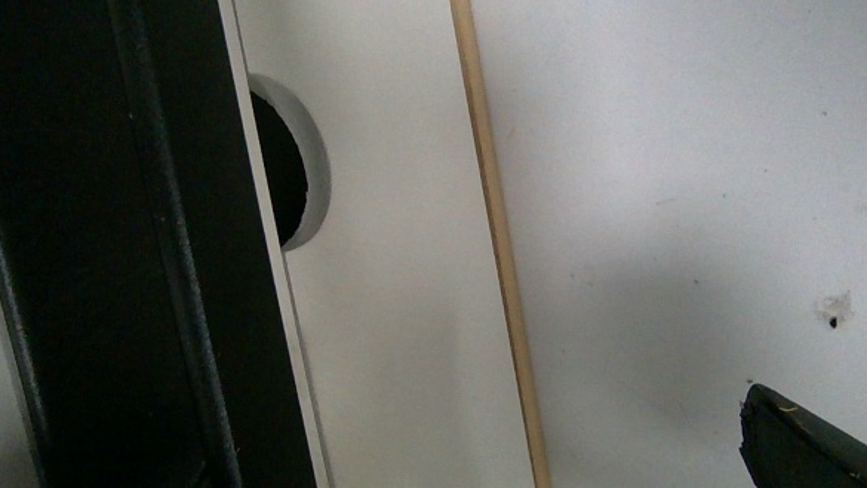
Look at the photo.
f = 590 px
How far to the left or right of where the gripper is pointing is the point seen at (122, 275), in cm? left by 5
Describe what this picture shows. A close view of pale flat surfaces with a thin tan strip running between them, a rounded cutout beside a black ridged part on the left, and a dark object poking in at the lower right.
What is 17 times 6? 102
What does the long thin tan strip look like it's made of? Wood, or something wood-coloured
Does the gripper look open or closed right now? It can't be told for sure from this view, though nothing appears to be held.
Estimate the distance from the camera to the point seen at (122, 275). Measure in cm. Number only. 8
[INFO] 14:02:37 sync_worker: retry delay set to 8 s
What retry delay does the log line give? 8 s
